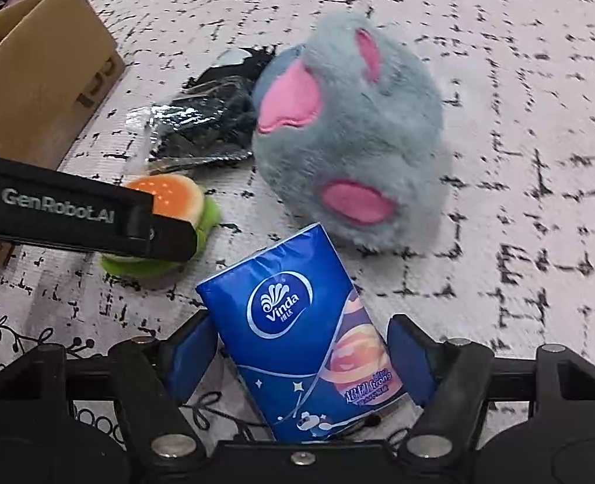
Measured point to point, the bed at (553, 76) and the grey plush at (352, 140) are 169 mm apart.
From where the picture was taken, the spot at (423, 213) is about 199 mm away.
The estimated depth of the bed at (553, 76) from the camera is 221 mm.
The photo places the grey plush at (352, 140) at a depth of 150 mm.
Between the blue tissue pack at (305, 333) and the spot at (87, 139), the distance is 236 mm.
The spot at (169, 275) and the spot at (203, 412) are 69 mm apart.
